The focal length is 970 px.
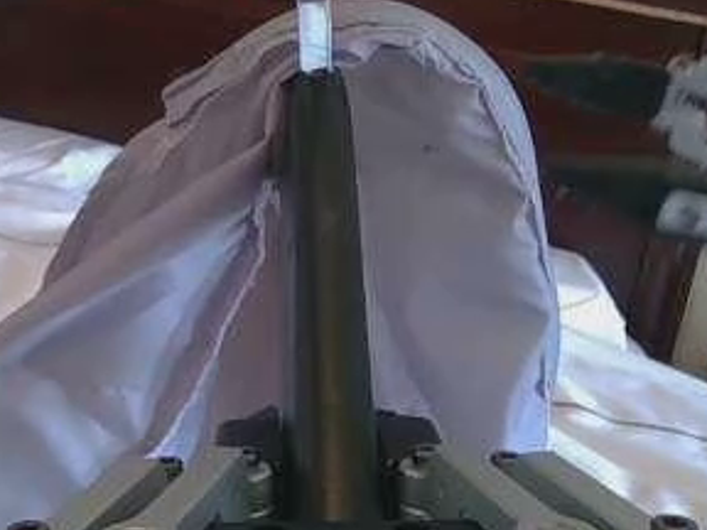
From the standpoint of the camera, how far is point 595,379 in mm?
947

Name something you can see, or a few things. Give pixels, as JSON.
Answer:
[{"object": "hanger", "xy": [330, 327]}, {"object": "jacket", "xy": [457, 253]}]

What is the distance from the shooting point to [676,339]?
175.8 cm

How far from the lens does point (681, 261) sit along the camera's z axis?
1.750 metres

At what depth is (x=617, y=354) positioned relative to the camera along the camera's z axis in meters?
1.058

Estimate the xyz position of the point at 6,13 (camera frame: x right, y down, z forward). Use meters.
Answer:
(-0.698, -0.506, 1.868)

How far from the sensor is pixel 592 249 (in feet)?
5.794

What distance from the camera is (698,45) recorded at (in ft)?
5.506

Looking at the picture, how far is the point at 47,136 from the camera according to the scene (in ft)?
5.669

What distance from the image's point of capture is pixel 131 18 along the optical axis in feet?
5.999
